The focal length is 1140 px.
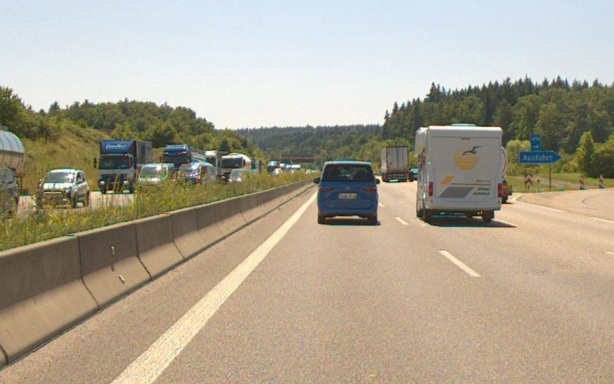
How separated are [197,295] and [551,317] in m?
4.55

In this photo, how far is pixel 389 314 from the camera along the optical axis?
12.5m

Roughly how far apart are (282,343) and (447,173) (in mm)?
24327

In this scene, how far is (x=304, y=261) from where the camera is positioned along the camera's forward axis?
20.1m

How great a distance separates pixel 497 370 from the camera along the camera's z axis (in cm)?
896

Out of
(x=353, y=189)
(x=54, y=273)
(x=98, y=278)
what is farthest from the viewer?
(x=353, y=189)

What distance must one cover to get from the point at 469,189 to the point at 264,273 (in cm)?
1757

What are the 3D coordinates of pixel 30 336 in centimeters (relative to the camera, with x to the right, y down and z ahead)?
(-237, 118, 1001)

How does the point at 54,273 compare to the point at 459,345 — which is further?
the point at 54,273

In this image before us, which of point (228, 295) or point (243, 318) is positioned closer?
point (243, 318)

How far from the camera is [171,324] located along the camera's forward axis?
11635 millimetres

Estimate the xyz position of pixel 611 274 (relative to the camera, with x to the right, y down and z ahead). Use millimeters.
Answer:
(4752, 1233, 17685)

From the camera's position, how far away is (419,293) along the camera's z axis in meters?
14.7

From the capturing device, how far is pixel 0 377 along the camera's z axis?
8.72 metres

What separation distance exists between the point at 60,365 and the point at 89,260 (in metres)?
3.92

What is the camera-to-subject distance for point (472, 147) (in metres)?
34.3

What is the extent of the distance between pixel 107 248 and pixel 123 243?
1093mm

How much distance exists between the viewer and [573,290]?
600 inches

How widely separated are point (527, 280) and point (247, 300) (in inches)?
181

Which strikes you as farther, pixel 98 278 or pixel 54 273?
pixel 98 278

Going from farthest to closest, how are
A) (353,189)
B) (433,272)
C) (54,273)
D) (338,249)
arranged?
(353,189)
(338,249)
(433,272)
(54,273)

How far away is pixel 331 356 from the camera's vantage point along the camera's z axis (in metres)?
9.64

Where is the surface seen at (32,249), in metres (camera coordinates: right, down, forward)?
(-2.54, 0.50, 10.75)
